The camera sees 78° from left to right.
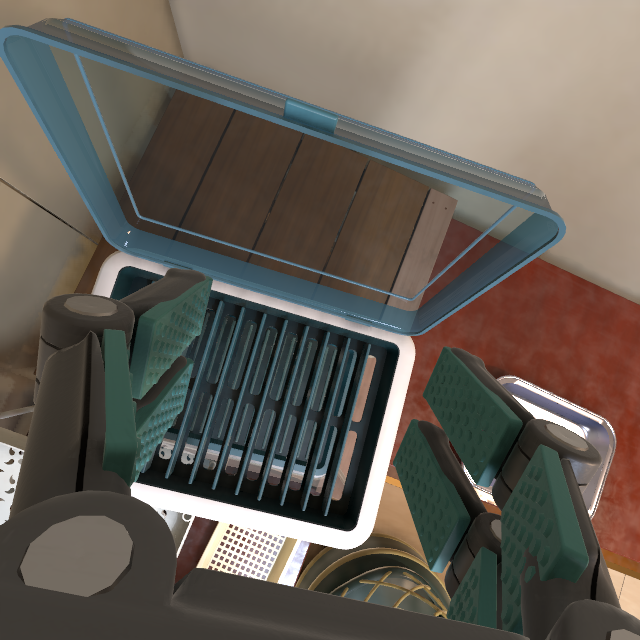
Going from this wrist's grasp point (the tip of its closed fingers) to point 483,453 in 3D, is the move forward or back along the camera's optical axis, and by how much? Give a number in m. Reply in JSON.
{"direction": "back", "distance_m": 0.029}

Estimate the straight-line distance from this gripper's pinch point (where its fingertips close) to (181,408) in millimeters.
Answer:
46

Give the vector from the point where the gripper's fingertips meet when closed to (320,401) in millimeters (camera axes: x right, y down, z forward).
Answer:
(4, 127, 599)

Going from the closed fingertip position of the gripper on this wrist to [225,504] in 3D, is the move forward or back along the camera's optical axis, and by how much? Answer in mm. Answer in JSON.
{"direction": "forward", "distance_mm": 315}

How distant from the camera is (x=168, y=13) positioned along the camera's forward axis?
0.695 m

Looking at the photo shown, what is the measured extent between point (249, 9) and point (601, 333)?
102.9 cm

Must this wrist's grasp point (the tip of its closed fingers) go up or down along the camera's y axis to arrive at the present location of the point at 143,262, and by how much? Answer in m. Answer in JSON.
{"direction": "up", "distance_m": 0.090}

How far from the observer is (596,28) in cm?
46.7

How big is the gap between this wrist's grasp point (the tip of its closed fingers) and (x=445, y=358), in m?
0.046

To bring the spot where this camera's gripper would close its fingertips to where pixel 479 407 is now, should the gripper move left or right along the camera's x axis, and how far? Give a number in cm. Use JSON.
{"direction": "right", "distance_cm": 4.5}

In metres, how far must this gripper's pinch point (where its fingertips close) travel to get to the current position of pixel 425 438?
0.043

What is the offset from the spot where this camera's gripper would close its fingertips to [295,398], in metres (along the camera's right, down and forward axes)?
(-0.042, 0.120, 0.592)

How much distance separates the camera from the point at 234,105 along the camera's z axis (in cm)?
22.6

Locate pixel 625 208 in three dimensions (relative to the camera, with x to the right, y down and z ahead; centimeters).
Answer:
(57.1, -20.8, 73.5)

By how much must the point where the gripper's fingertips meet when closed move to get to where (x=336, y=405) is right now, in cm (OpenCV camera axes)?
(3.4, 13.6, 60.6)

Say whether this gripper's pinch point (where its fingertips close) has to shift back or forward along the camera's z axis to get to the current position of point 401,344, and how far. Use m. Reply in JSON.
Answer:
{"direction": "forward", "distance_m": 0.360}

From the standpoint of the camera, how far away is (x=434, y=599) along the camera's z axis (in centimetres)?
115.7

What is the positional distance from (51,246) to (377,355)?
1.826 feet

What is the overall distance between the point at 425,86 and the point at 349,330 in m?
0.449

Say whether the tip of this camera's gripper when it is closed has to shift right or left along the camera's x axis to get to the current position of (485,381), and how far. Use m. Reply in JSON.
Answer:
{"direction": "right", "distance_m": 0.050}
